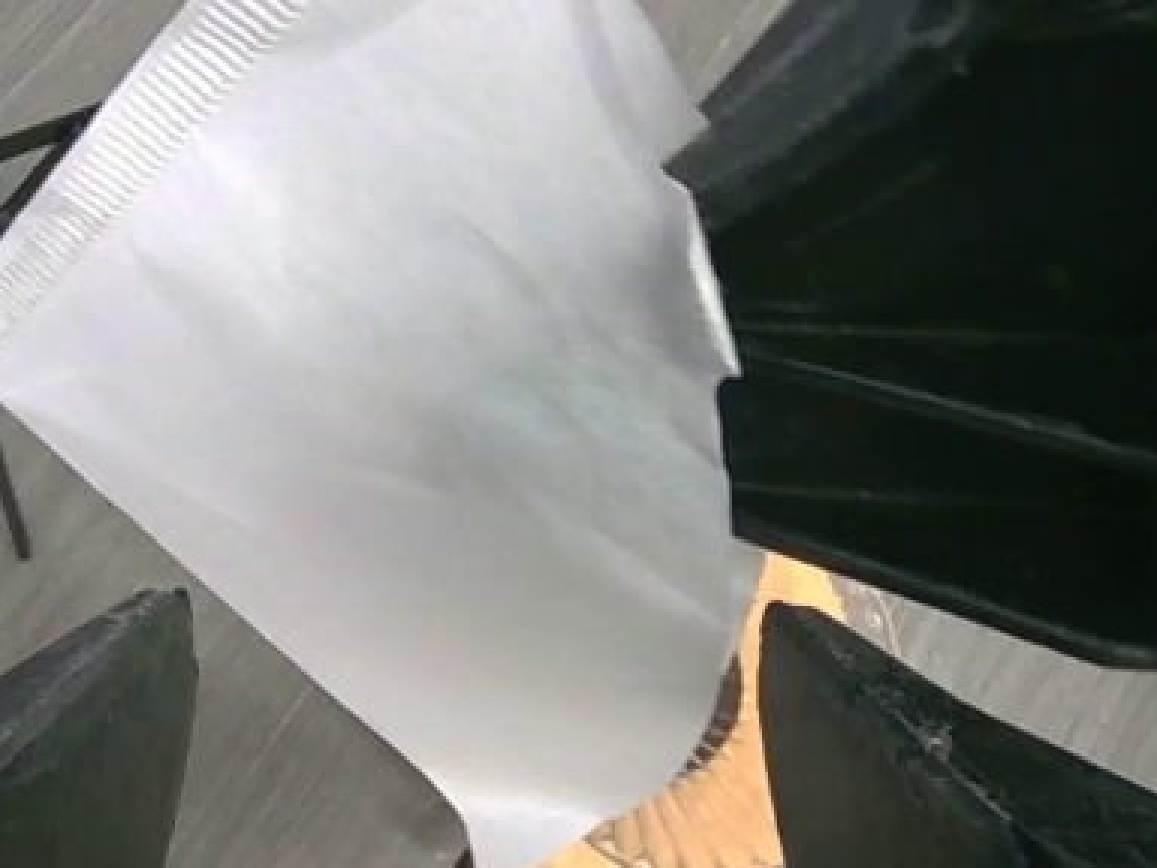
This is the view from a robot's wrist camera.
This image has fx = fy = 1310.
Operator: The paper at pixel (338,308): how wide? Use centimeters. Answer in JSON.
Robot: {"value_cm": 8.1}
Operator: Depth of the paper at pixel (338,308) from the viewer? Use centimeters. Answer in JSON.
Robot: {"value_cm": 13.3}
